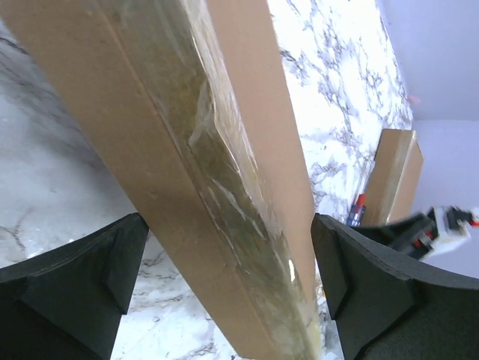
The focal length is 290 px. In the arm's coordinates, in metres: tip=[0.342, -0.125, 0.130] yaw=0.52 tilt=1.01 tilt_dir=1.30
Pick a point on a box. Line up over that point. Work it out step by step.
Box: pixel (218, 150)
Spot straight below the gripper: (228, 220)
Error right in the picture ~ -0.022 m
Error up in the picture ~ 0.039 m
Picture right, in the arm's axes = (cos(yaw), sin(yaw)) = (cos(0.52), sin(0.52)) = (0.868, 0.497)
Picture up, in the arm's axes = (-sin(yaw), cos(yaw)) = (-0.497, 0.868)
Move = error right * picture right + error up * picture up = -0.022 * (0.868, 0.497) + 0.039 * (-0.497, 0.868) = (-0.038, 0.023) m
Goal = tip + move = (0.342, -0.125) + (-0.038, 0.023) = (0.304, -0.102) m
Length of the move = sqrt((-0.038)**2 + 0.023**2) = 0.044 m
Lined up before the move (within 0.02 m)? 0.044 >= 0.02, so no
